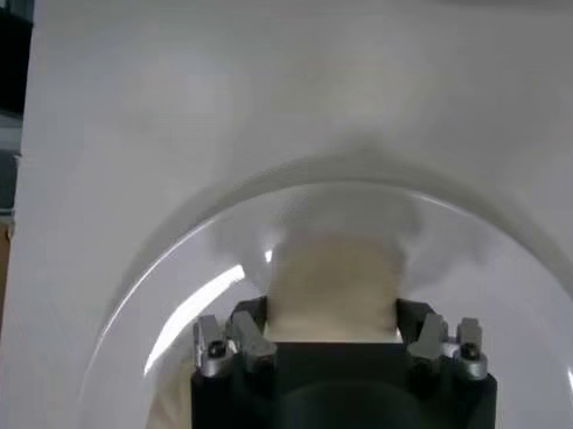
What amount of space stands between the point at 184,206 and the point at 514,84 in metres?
0.23

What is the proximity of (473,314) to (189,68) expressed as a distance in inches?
9.57

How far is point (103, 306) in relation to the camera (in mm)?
260

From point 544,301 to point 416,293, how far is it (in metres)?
0.07

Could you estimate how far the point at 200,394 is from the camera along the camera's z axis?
138mm

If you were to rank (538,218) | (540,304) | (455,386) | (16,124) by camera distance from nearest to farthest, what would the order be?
(455,386)
(540,304)
(538,218)
(16,124)

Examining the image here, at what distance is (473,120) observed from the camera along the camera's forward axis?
9.67 inches

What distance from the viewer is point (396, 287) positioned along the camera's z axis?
0.23 metres

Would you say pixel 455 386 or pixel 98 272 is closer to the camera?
pixel 455 386

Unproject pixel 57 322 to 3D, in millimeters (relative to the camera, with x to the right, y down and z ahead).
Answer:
(-149, 71, 262)

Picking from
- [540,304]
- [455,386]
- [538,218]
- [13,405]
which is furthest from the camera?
[13,405]

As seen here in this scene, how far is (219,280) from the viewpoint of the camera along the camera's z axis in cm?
24.1

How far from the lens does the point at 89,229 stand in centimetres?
26.4

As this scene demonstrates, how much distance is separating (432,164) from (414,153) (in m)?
0.01

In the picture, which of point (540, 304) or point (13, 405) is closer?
point (540, 304)

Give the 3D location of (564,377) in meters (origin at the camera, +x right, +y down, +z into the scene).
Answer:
(0.165, 0.097, 0.217)

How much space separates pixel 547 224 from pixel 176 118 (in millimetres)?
253

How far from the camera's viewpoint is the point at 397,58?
0.25 meters

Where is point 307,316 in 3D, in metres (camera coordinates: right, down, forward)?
(0.014, 0.065, 0.243)

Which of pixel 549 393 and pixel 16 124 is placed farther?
pixel 16 124

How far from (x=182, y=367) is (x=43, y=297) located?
0.345 ft

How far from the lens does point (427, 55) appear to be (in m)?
0.25

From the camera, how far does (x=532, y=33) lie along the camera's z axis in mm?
246
